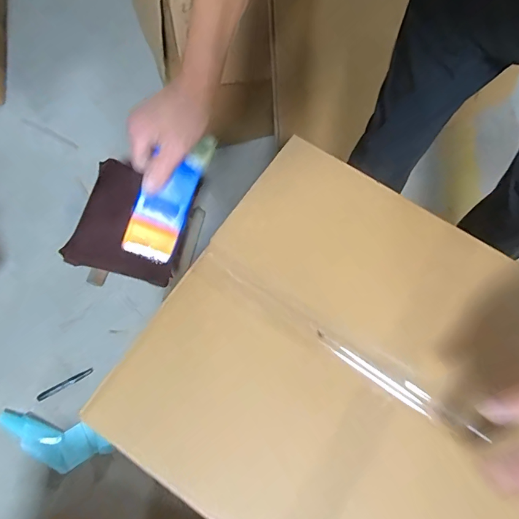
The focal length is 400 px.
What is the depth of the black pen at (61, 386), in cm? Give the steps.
Opposite edges: (36, 399), (93, 369)
Real size across the line of sight ≈ 15.8 cm
Size in pixels = √((93 − 36)² + (399 − 369)²) = 64 px
Distance from the camera = focal length × real size ÷ size in pixels = 400 × 15.8 ÷ 64 = 98.8 cm
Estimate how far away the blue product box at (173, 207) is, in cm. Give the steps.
Opposite edges: (207, 135), (156, 263)
Real size across the line of sight ≈ 16.0 cm
Size in pixels = √((207 − 156)² + (263 − 135)²) = 138 px
Distance from the camera = focal length × real size ÷ size in pixels = 400 × 16.0 ÷ 138 = 46.4 cm
